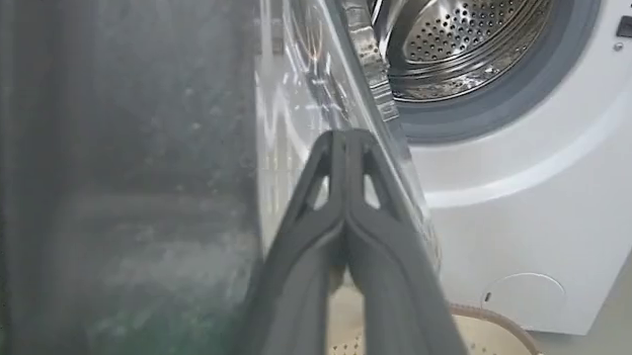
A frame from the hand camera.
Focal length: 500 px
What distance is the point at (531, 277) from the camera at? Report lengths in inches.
26.0 inches
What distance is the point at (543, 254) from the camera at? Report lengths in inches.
24.9 inches
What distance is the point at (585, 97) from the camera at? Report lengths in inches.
20.4 inches
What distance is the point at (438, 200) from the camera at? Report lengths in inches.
24.0 inches
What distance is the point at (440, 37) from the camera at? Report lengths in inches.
33.6 inches
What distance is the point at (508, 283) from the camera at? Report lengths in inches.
26.4 inches
